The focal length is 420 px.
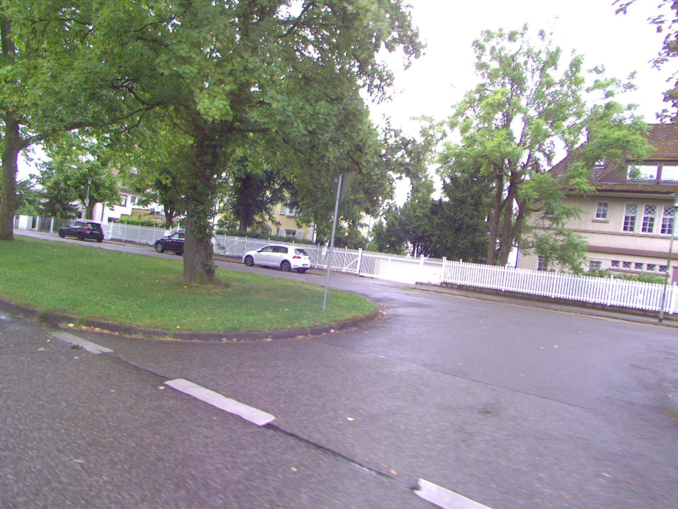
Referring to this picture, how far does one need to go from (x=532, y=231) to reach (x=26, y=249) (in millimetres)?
25836

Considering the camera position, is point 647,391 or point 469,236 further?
point 469,236

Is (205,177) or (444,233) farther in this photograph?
(444,233)

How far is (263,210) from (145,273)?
23.5m

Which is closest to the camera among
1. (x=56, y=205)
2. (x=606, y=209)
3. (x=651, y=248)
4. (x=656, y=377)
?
(x=656, y=377)

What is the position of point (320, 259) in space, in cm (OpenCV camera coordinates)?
(-128, 34, 2810)

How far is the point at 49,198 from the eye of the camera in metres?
46.0

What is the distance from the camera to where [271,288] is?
40.0ft

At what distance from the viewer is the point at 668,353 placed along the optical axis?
9.44m

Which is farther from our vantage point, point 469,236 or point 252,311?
point 469,236

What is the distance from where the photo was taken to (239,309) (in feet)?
28.8

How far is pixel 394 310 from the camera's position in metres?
12.1

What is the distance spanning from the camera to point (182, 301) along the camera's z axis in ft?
29.6

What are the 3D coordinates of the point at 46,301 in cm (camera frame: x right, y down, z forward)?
(-532, 83, 753)

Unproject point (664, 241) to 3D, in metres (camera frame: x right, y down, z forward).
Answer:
(19.49, -0.75, 25.29)

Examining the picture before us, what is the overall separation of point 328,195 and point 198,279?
15.1 ft

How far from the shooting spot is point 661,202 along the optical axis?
2552cm

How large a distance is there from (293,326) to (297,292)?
4.25m

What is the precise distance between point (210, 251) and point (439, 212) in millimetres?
22183

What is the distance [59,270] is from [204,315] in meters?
6.84

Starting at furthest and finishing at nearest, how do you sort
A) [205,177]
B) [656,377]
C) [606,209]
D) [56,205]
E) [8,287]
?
[56,205] > [606,209] > [205,177] > [8,287] > [656,377]

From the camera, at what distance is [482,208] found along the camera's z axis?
30082mm

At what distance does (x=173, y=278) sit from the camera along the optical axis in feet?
36.6
